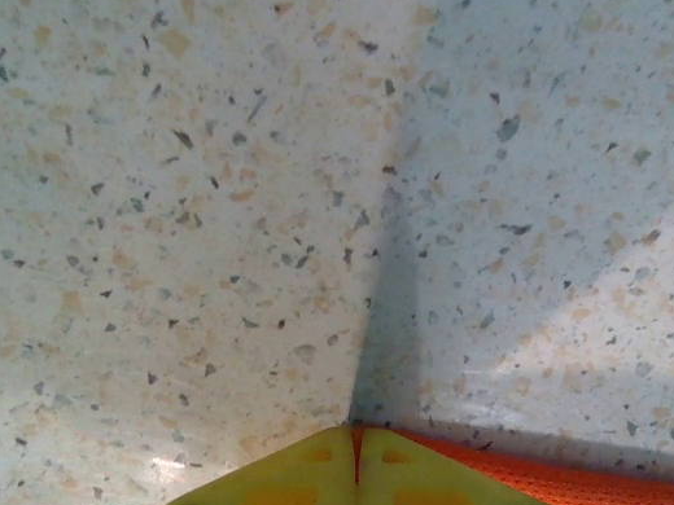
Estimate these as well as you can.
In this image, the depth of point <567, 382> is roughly 9.2 centimetres.
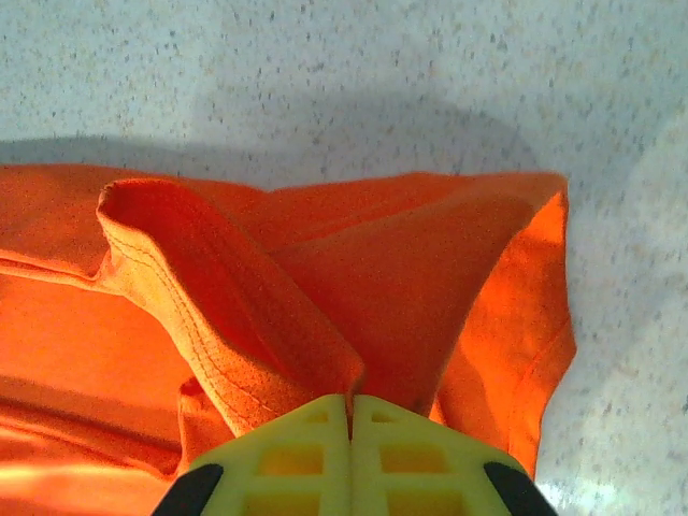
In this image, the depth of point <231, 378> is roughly 12.3 centimetres.
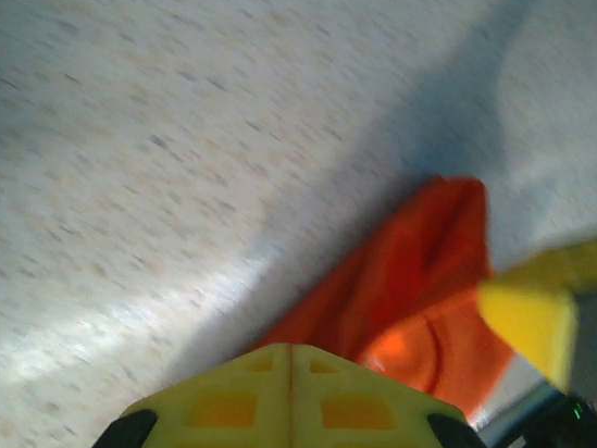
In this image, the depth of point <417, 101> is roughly 21.7 centimetres.
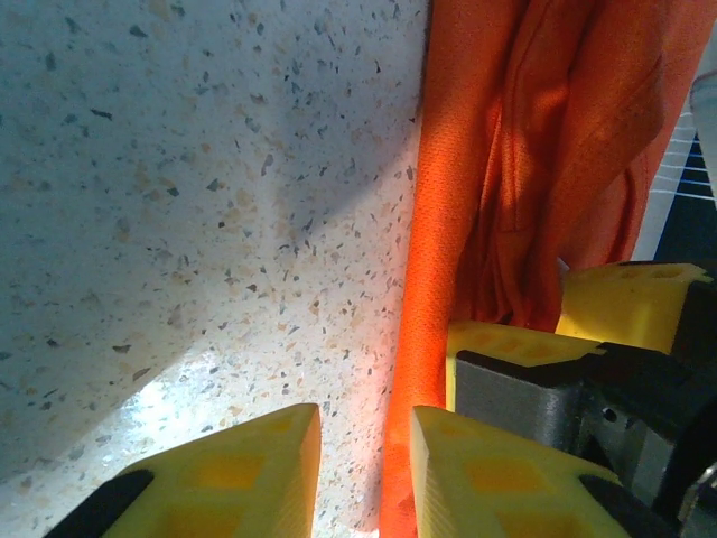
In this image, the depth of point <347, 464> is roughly 15.8 centimetres.
